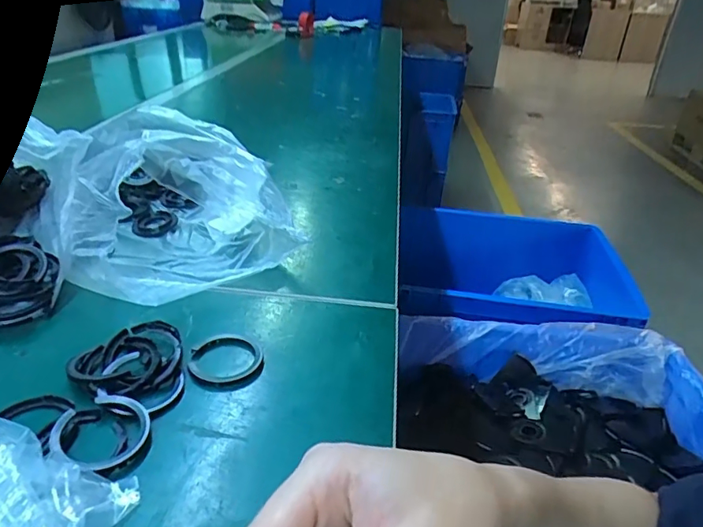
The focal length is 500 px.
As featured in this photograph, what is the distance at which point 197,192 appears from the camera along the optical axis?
1.551 feet

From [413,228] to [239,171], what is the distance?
0.821 metres

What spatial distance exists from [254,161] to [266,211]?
0.164 feet

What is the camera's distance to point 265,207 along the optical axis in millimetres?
472

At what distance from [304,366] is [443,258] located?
39.92 inches

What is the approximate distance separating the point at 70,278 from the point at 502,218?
40.69 inches

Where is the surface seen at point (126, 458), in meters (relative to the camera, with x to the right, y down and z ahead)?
(-0.121, 0.105, 0.270)

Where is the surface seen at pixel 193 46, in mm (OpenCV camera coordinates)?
(-786, -1081, 2508)

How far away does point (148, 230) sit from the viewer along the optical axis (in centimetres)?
48.9

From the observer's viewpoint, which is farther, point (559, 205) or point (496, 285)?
point (559, 205)

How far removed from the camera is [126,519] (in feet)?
0.813

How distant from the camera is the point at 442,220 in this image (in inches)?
48.90

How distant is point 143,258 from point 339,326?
190 mm

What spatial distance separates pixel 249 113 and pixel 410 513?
0.945 m

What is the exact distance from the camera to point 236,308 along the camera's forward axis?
0.398 metres

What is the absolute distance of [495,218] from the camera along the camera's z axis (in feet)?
4.042

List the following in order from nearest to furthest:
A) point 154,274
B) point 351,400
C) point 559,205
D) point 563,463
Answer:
1. point 351,400
2. point 154,274
3. point 563,463
4. point 559,205

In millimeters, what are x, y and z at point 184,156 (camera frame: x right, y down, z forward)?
(-155, -99, 469)

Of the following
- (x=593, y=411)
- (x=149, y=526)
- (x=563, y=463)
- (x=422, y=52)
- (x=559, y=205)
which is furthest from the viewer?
(x=559, y=205)

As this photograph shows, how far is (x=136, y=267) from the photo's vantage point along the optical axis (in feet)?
1.416

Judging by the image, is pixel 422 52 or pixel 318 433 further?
pixel 422 52

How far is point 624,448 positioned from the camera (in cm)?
74.9

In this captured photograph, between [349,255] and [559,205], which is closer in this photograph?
[349,255]
